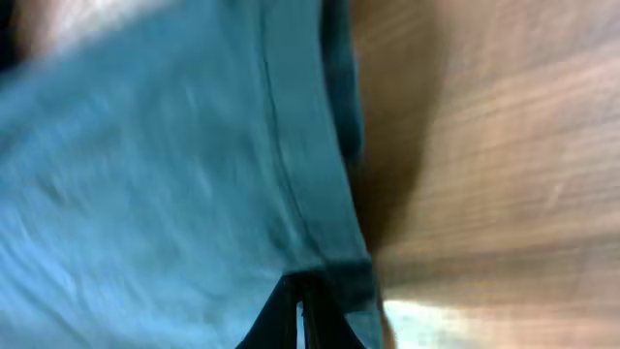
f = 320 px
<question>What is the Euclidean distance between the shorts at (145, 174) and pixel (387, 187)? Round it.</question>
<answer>~3 inches</answer>
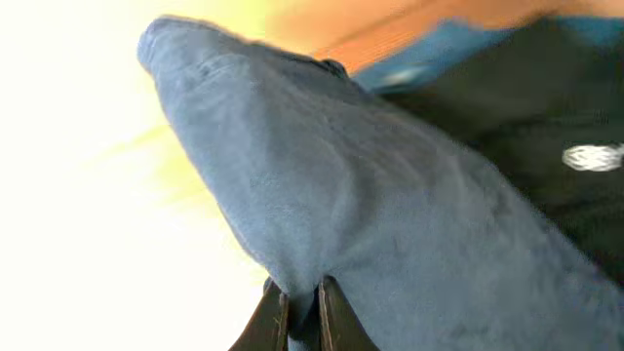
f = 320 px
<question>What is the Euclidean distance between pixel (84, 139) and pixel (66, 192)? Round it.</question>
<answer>~3 inches</answer>
